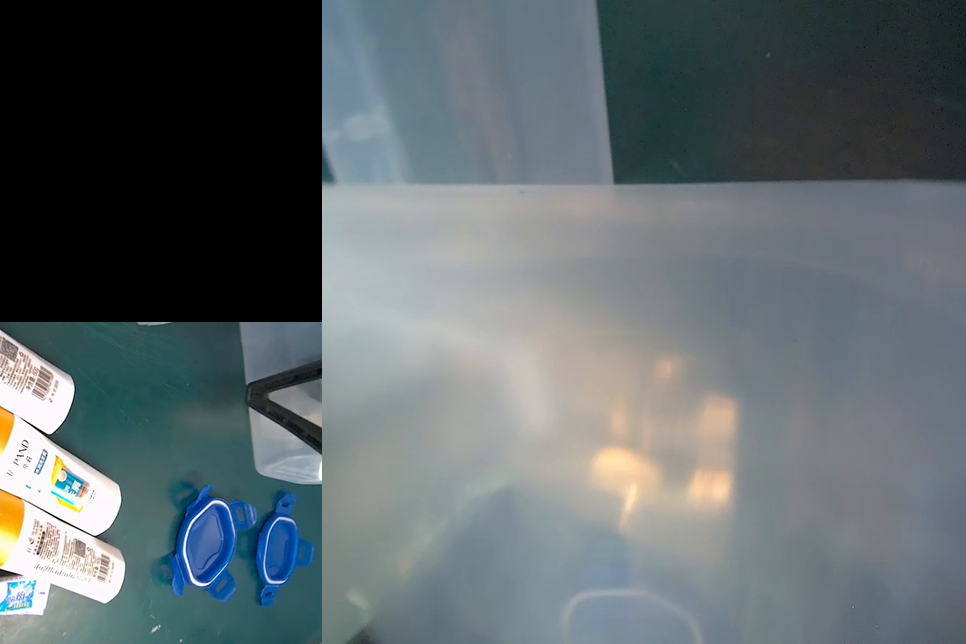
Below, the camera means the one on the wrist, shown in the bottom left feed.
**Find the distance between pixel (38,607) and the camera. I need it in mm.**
Around 245 millimeters.

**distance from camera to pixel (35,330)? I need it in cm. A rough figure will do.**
Around 22 centimeters.

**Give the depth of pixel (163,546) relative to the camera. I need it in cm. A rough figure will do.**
Around 34 centimeters.

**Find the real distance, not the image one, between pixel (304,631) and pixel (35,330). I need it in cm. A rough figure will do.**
Around 54 centimeters.

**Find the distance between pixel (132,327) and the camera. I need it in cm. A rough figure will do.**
Around 28 centimeters.

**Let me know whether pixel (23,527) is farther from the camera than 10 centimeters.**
Yes.

